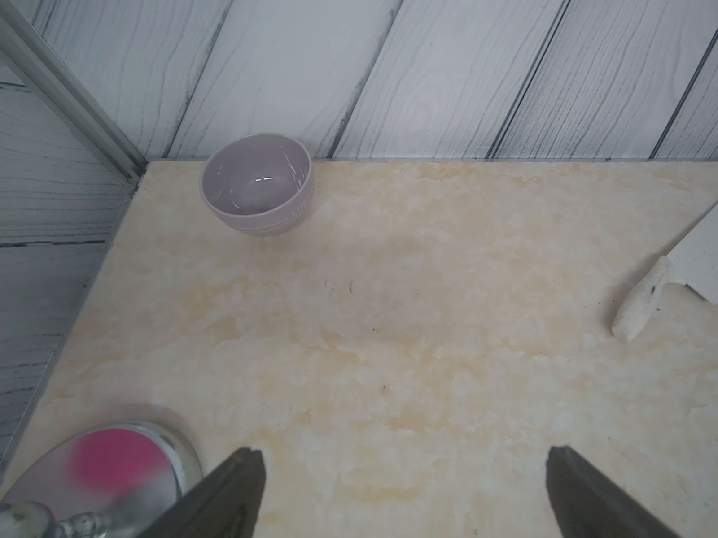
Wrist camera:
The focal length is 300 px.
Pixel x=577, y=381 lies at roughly 262 mm from the camera.
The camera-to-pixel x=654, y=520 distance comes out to 56 mm.
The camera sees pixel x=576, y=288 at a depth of 304 mm.
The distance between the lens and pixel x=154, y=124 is 417 mm.
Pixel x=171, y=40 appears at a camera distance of 340 mm.
